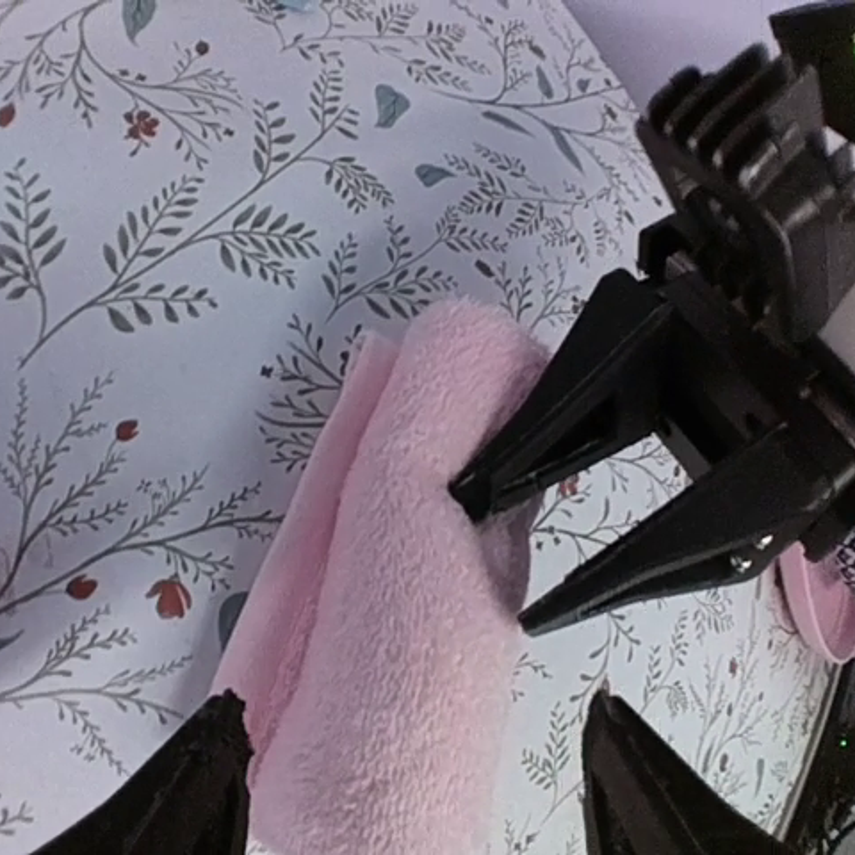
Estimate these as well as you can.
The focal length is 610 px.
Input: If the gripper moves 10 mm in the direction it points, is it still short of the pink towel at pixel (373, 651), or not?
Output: yes
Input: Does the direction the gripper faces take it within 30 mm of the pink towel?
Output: yes
